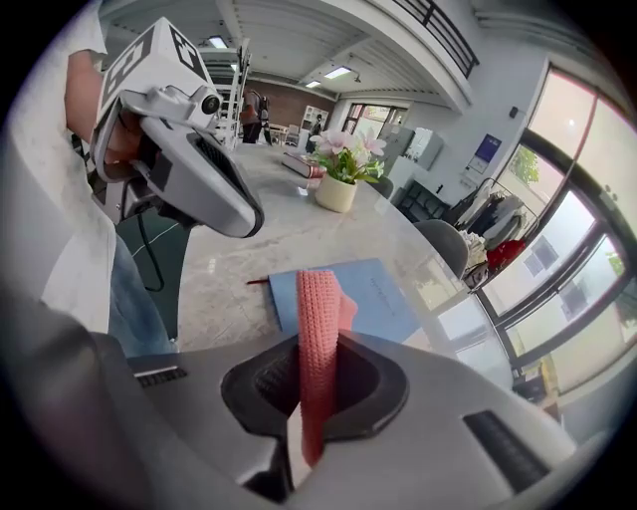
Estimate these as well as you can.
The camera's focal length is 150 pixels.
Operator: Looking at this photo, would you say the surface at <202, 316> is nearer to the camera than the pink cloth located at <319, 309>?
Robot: Nope.
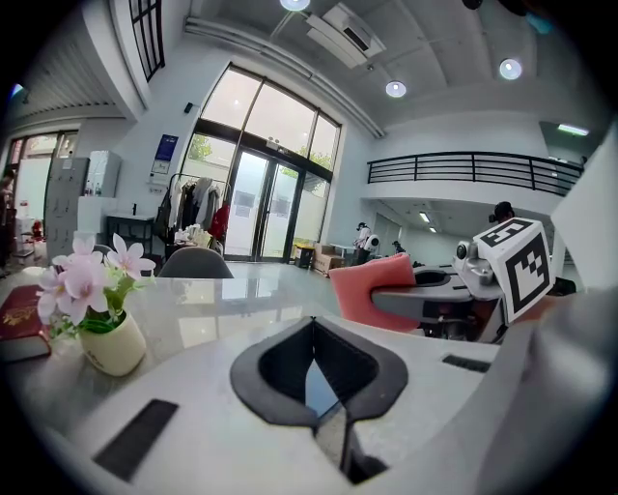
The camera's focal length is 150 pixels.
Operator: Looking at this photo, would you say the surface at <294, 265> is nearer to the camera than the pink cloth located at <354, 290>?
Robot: Nope.
